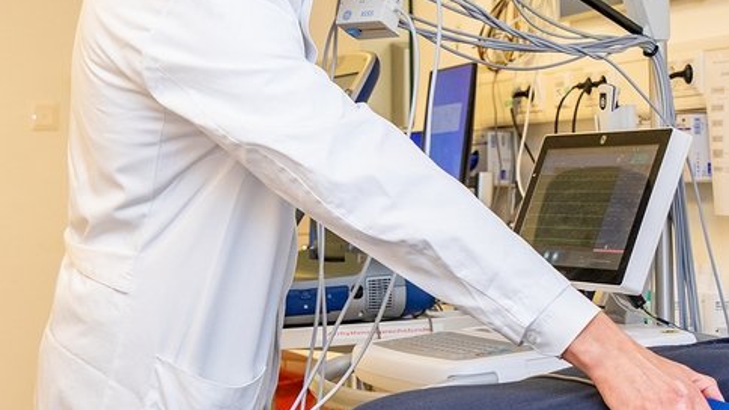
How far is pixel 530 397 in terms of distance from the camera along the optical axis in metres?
1.54

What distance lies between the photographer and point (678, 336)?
2.30m

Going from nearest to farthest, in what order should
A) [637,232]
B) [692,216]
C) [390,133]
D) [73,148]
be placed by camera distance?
[390,133] → [73,148] → [637,232] → [692,216]

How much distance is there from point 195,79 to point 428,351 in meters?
0.85

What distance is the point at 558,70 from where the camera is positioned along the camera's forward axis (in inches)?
125

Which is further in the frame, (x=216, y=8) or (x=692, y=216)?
(x=692, y=216)

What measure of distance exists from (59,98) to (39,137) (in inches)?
5.0

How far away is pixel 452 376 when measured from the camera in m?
2.11

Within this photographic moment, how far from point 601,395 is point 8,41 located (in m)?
2.94

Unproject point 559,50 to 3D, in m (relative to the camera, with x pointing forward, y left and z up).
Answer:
(2.27, -0.30, 0.24)

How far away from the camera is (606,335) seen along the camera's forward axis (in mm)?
1470

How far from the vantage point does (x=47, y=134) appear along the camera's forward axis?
412 cm

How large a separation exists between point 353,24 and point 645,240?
0.59m

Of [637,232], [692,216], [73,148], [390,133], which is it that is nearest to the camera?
[390,133]

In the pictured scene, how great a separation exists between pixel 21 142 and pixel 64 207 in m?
0.23

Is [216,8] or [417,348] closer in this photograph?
[216,8]

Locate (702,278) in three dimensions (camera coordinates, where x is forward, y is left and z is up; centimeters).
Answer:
(277, -63, -14)

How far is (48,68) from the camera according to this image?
13.5 ft

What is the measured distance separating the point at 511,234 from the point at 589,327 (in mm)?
122

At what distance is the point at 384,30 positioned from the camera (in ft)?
6.54

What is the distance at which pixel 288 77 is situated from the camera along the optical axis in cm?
152

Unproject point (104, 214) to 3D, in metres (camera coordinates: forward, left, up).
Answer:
(1.75, 0.32, -0.01)
